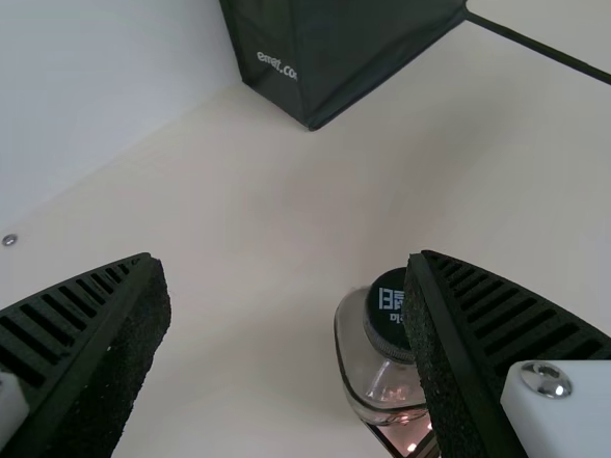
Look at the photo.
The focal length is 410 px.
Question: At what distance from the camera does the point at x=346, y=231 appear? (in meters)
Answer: 0.385 meters.

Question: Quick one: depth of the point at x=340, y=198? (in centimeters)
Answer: 40.5 centimeters.

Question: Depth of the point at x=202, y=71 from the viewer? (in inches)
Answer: 18.5 inches.

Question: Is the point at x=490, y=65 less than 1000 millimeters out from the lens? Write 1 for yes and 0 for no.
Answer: 1

